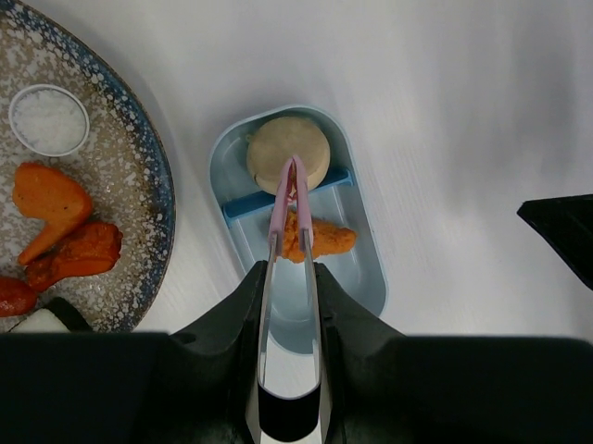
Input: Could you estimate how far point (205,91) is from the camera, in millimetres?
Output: roughly 257 millimetres
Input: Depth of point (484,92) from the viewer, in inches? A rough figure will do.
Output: roughly 12 inches
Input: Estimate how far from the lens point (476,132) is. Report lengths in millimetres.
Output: roughly 316 millimetres
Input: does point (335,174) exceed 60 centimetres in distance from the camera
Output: no
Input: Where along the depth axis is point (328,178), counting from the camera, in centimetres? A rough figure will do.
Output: roughly 27 centimetres
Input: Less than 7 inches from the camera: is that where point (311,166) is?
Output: no
